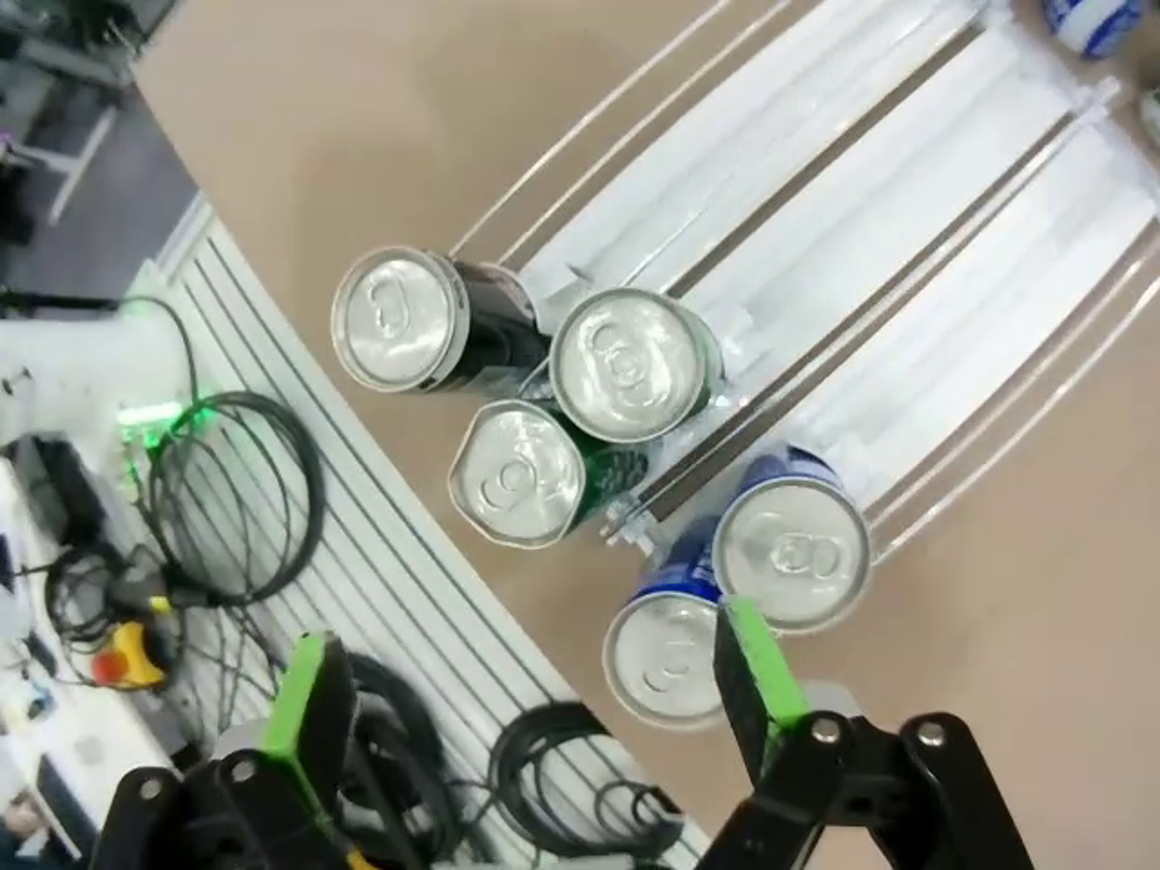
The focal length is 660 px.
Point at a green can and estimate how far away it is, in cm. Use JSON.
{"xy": [530, 475], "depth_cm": 22.3}
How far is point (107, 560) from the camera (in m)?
0.70
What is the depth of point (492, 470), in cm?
22.8
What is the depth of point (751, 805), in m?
0.08
